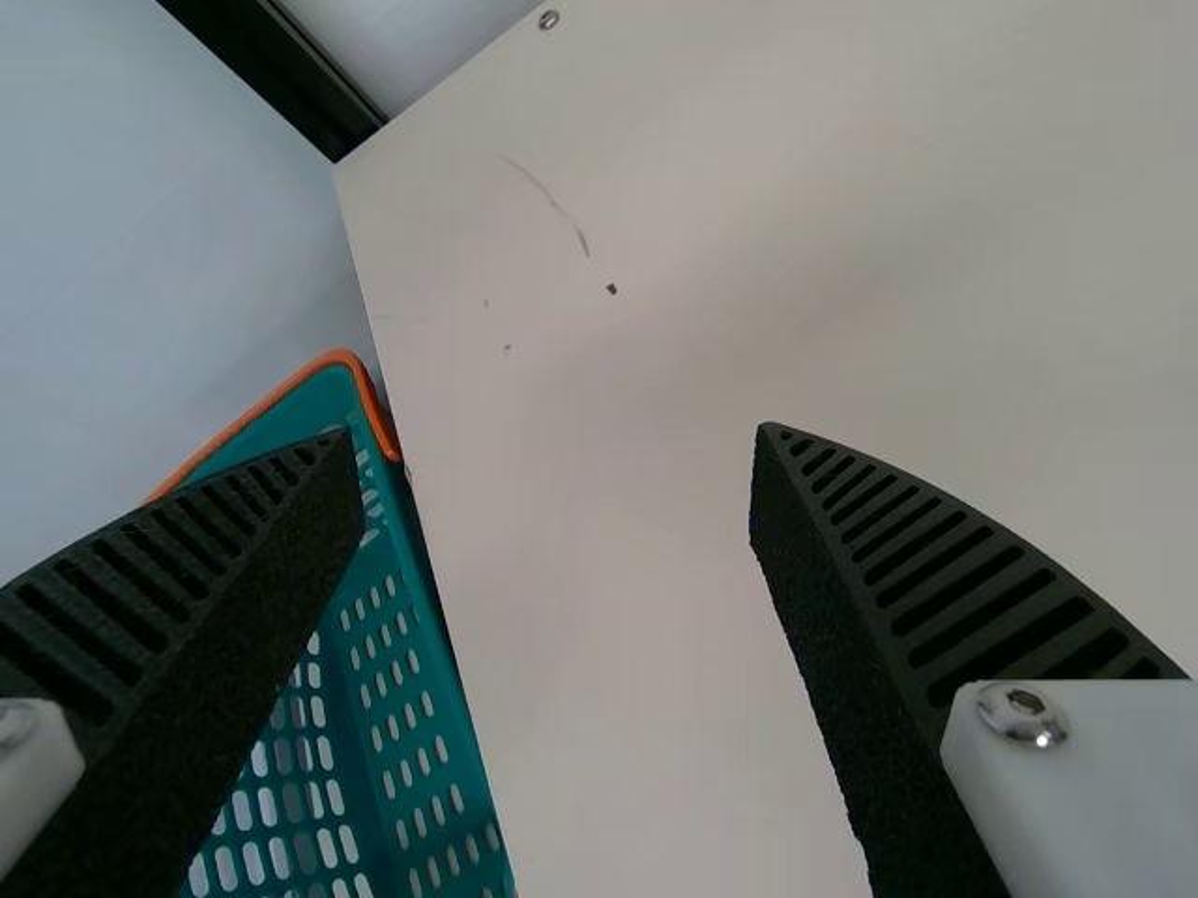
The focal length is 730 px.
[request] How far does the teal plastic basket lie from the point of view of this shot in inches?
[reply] 15
